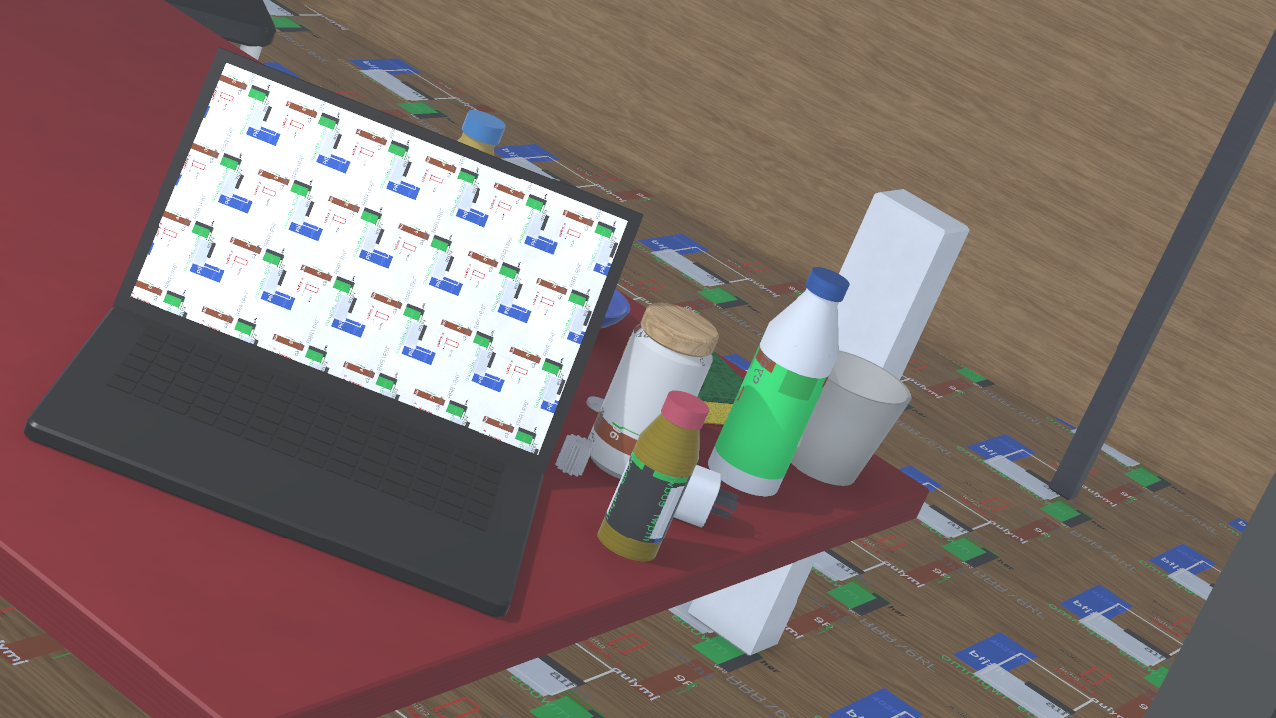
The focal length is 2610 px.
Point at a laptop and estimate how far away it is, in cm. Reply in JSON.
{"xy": [347, 334], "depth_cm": 182.4}
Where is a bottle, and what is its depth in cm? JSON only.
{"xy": [782, 388], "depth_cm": 193.2}
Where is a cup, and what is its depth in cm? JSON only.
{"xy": [849, 420], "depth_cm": 201.0}
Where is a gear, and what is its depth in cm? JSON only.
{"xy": [574, 455], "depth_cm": 186.9}
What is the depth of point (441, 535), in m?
1.683
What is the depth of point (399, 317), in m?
1.829
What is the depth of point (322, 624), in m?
1.548
